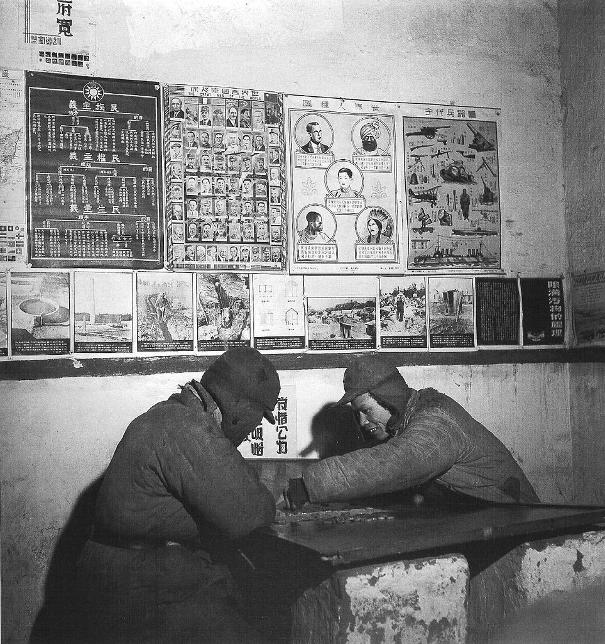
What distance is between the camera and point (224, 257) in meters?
3.77

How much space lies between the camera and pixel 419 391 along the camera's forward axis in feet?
10.7

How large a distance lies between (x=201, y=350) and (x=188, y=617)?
159cm

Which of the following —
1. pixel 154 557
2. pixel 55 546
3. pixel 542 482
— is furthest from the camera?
pixel 542 482

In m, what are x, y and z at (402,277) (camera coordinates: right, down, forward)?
(0.61, -0.27, 4.07)

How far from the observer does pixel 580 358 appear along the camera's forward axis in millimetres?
4215

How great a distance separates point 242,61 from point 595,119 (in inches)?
85.1

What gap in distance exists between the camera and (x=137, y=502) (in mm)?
2492

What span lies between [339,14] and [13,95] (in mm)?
1936

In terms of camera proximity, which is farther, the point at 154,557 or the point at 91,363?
the point at 91,363

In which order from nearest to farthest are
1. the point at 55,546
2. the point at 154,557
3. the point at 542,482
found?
the point at 154,557
the point at 55,546
the point at 542,482

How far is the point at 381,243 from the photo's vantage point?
13.2 feet

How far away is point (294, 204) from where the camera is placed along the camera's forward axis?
3.91 m

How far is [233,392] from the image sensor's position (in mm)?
2674

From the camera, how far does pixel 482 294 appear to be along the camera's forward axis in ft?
13.8

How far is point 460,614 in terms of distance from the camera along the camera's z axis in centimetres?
217

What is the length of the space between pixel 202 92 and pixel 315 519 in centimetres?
248

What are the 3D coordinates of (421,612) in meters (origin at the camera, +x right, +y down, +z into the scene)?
(0.38, 0.92, 2.12)

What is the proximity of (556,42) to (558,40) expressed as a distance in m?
0.02

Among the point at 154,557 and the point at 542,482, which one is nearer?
the point at 154,557

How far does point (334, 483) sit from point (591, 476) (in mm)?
2299

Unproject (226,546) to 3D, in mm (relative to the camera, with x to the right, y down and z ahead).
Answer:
(-295, 871, 2584)
